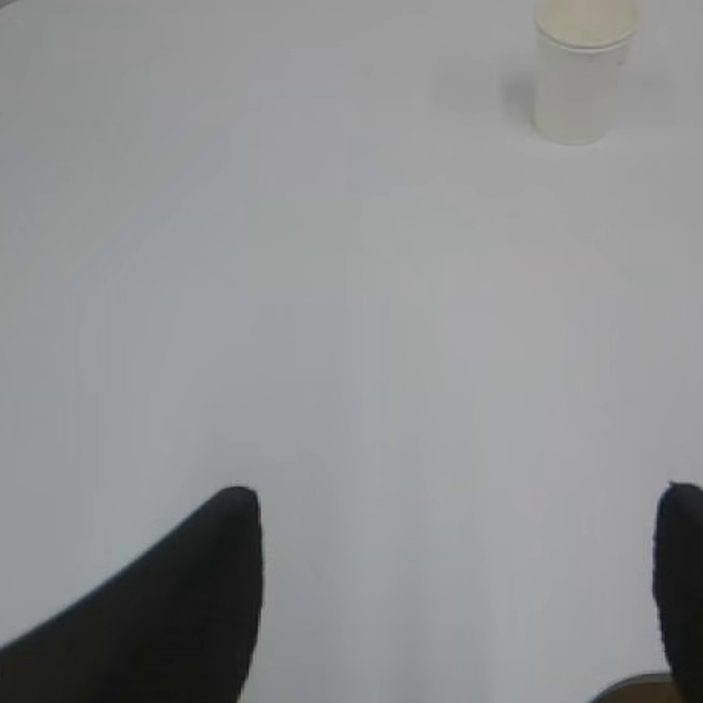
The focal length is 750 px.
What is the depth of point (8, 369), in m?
0.422
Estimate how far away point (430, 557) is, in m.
0.357
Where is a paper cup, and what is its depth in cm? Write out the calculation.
Pixel: (584, 69)
Endpoints: (537, 70), (620, 73)
Apparent size = √((620 − 537)² + (73 − 70)²) = 83 px
Physical size ≈ 5.5 cm
Depth = focal length × physical size ÷ apparent size = 750 × 5.5 ÷ 83 = 49.7 cm
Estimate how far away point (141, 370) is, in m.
0.422
